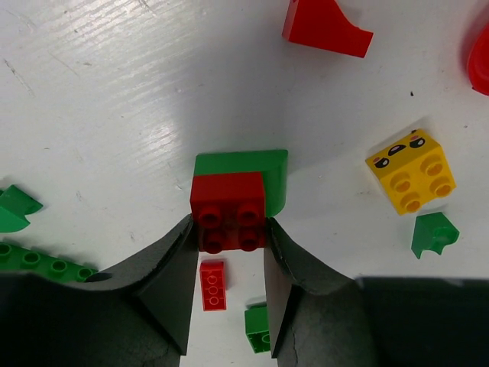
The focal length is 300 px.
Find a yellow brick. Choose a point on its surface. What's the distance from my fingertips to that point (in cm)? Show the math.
Where the fingertips would meet: pixel (231, 221), depth ≈ 14.9 cm
Yellow brick: pixel (411, 170), depth ≈ 14.5 cm
Forward = object depth − fingertip depth = 14.5 − 14.9 = -0.4 cm
Right of the fingertips ≈ 8.8 cm
Down from the fingertips ≈ -2.5 cm
Straight-line distance = √(forward² + right² + down²) = √((-0.4)² + 8.8² + (-2.5)²) = 9.2 cm
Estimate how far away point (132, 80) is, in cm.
13.2
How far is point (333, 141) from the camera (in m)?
0.15
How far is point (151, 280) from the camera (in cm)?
7.2
